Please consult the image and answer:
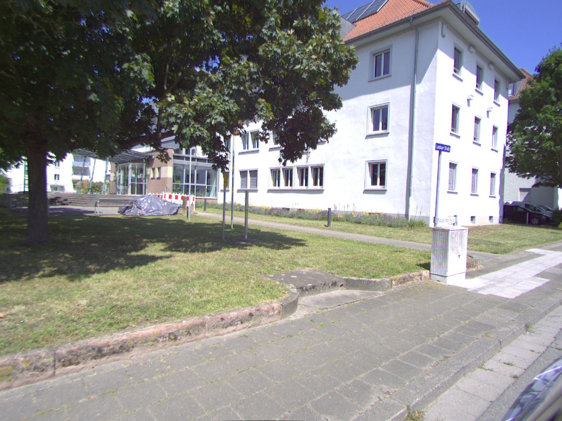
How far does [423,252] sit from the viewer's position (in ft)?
29.1

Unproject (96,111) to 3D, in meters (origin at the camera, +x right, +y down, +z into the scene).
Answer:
(-2.91, -1.50, 5.34)

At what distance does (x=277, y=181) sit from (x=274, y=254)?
19.0 m

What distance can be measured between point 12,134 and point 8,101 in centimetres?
270

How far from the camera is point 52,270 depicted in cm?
536

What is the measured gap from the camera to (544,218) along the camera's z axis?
28.5 m

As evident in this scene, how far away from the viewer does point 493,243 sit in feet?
39.6

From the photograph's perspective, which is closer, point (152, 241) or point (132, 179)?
point (152, 241)

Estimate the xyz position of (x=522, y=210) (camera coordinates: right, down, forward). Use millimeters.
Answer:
(19749, -15, 29476)

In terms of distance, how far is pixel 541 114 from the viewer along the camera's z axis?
22.6m

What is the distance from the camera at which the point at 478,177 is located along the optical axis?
72.1 ft

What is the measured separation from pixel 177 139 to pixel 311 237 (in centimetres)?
675

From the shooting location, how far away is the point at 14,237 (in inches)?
395

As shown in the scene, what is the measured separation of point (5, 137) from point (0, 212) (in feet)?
37.1

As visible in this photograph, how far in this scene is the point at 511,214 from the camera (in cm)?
2996

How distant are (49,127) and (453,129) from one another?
731 inches

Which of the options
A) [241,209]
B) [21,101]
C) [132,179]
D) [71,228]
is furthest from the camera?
[132,179]

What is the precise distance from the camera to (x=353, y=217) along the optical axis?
18.9m

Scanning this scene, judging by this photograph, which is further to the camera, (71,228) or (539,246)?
(539,246)

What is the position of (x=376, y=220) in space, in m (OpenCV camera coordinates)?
(4.77, 0.51, 17.79)

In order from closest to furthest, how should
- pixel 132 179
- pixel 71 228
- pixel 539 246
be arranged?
pixel 71 228 → pixel 539 246 → pixel 132 179

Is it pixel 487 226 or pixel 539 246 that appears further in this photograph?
pixel 487 226

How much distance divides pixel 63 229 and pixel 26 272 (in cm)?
739
